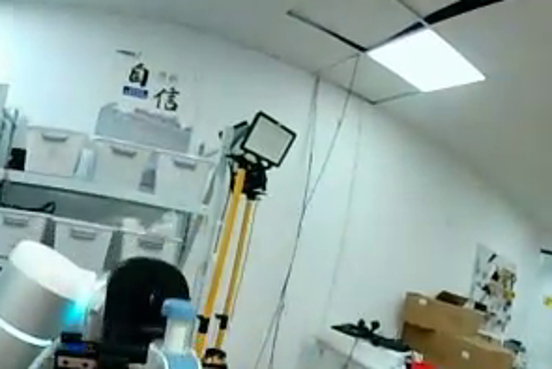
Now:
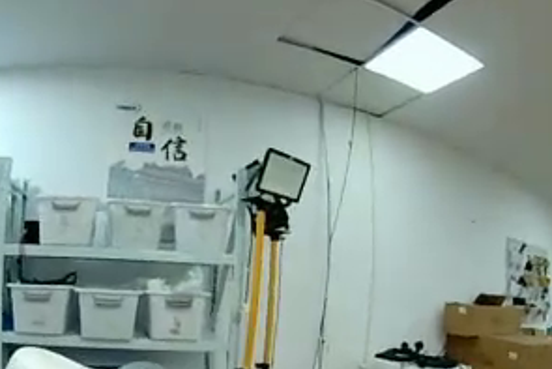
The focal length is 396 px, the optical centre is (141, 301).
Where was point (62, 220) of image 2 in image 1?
[49, 151]
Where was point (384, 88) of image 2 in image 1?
[382, 78]
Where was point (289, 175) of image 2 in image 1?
[274, 140]
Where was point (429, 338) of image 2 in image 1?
[386, 321]
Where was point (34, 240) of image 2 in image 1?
[19, 167]
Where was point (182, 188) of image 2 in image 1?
[168, 136]
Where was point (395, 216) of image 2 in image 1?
[372, 199]
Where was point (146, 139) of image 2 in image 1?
[141, 85]
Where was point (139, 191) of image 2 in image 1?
[126, 134]
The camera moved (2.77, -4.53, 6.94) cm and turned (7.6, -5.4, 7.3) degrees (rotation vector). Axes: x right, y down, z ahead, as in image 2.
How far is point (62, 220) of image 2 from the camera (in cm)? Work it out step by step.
Match in image 1: (49, 151)
Lens distortion: too large to triangulate
Depth ≈ 178.0 cm
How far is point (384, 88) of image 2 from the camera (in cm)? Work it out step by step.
Match in image 1: (382, 78)
Lens distortion: too large to triangulate
Depth ≈ 206.5 cm
